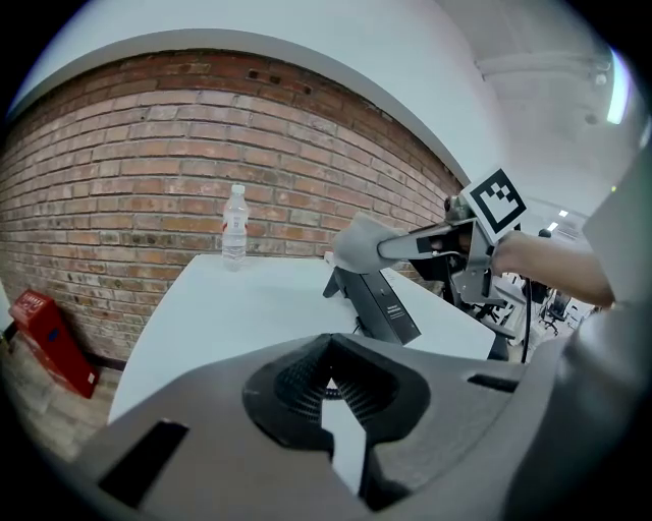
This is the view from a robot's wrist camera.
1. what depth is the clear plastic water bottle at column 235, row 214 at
About 0.337 metres
